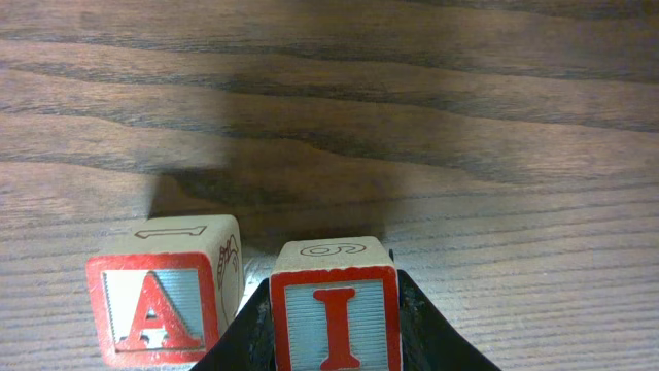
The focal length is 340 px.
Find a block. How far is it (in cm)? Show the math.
Location: (335, 276)
Endpoints: (272, 309), (397, 303)
Size in the image = √((397 − 272)² + (309 − 303)²) = 125 px
Actual size ≈ 2.9 cm
Depth = focal length × actual size / size in the image = 340 × 2.9 / 125 = 7.9 cm
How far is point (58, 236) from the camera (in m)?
0.11
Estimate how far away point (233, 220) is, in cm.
10.5
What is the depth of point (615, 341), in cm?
12.4
